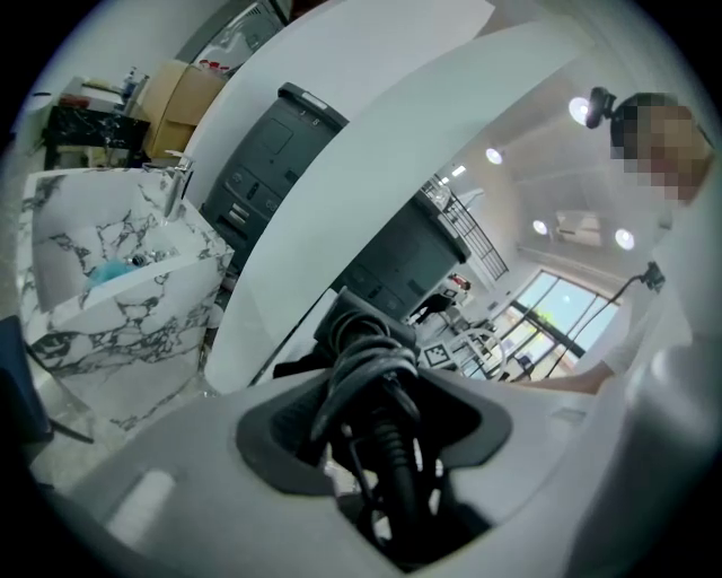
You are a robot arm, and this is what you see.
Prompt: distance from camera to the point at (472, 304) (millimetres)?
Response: about 5700 millimetres

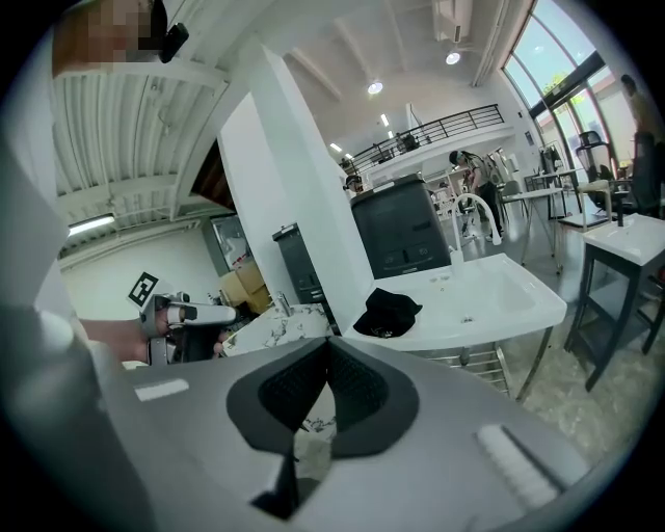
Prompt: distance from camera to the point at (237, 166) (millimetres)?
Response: about 1360 millimetres

